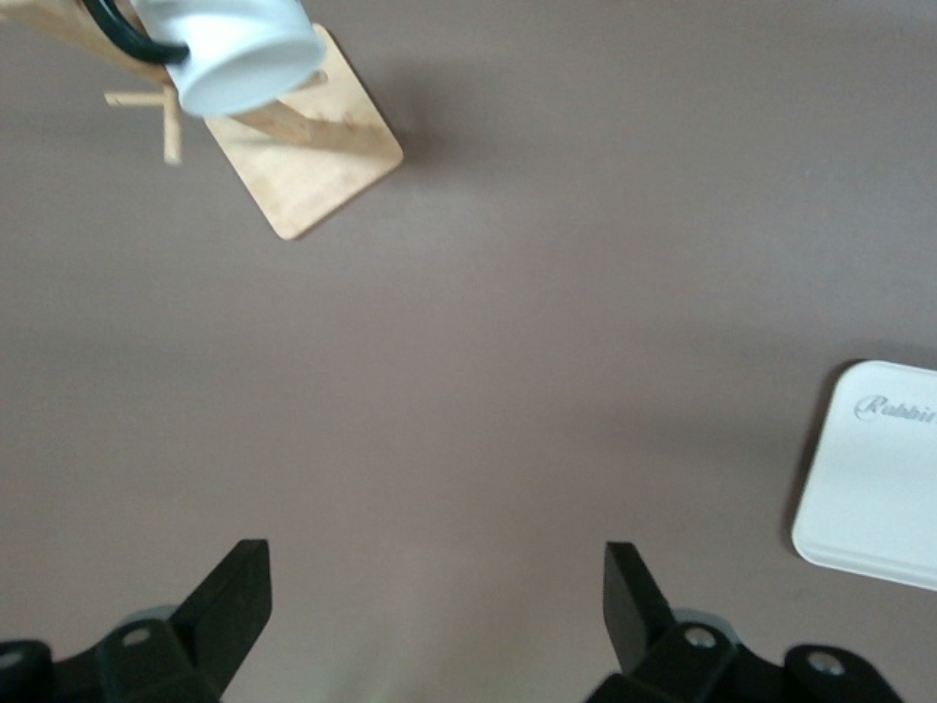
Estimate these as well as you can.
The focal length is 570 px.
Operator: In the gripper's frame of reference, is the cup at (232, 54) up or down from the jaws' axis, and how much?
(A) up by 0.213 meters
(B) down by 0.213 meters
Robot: A
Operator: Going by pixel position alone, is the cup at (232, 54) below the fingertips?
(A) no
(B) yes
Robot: A
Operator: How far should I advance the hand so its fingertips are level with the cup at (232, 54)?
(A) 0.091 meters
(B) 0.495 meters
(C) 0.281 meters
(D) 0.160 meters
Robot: D
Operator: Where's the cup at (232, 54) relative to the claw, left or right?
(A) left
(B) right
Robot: A
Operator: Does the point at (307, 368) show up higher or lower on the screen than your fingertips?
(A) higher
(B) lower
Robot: A
